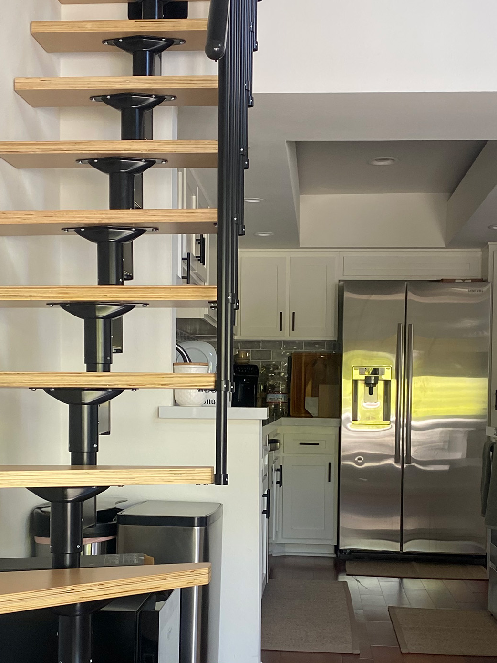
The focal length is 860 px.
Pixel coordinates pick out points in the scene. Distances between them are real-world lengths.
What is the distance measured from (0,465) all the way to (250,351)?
4.34m

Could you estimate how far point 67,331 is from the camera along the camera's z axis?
10.7ft

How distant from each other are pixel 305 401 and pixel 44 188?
367 centimetres

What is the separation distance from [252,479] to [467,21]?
5.87ft

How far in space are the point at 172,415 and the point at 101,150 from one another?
3.73 ft

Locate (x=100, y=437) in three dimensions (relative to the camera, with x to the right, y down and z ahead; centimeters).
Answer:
(-55, 40, 320)

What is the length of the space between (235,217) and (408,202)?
4688 millimetres

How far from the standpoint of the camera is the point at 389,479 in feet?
19.3

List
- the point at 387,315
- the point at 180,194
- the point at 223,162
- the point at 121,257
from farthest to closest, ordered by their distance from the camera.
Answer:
the point at 387,315, the point at 180,194, the point at 121,257, the point at 223,162

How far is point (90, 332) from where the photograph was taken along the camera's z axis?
7.19ft

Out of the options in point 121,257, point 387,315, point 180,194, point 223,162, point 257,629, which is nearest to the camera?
point 223,162

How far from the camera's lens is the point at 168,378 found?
73.5 inches

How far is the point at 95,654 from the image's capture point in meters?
2.10

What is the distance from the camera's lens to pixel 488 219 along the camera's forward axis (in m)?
5.36

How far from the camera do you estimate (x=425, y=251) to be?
6.48 m

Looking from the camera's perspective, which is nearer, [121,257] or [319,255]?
[121,257]

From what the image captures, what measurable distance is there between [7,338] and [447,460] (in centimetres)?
392

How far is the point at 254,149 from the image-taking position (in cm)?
385

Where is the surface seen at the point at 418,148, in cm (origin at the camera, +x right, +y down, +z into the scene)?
(105, -111, 546)

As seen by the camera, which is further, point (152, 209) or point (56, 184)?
point (56, 184)

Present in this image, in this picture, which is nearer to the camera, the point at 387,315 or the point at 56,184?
the point at 56,184

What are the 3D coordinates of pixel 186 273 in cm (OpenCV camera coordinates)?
(-27, -25, 382)

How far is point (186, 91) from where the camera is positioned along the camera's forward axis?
2.60 meters
